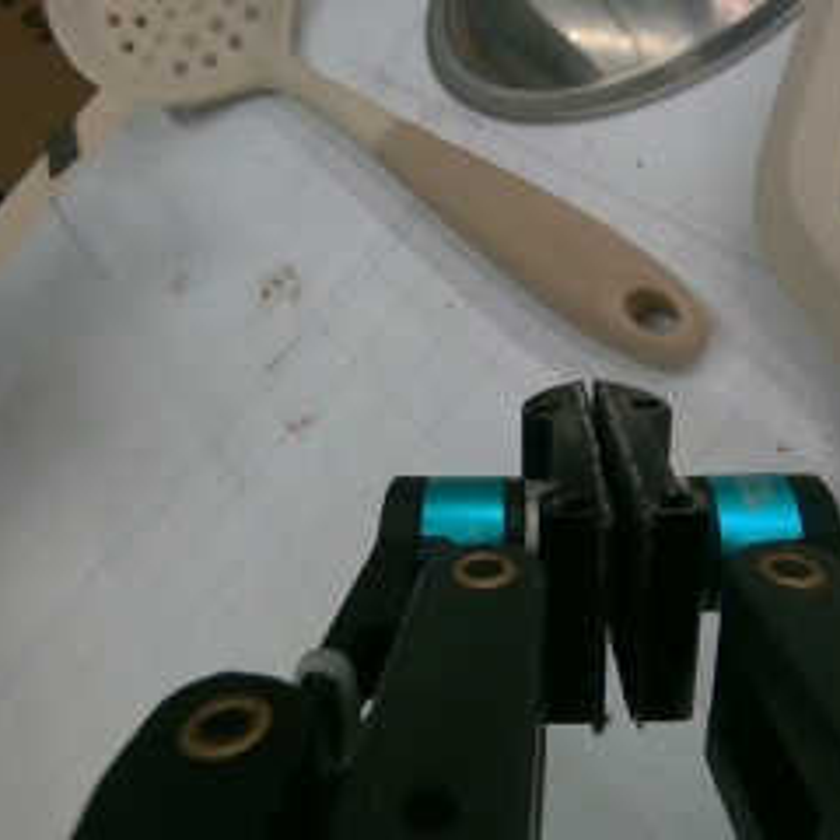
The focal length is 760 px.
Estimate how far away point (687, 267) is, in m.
0.176
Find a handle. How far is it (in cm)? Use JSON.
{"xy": [575, 264], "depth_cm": 17.0}
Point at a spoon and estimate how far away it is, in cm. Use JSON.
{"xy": [204, 50], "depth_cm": 30.9}
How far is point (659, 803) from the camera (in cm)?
13.4
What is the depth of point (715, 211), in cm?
17.8
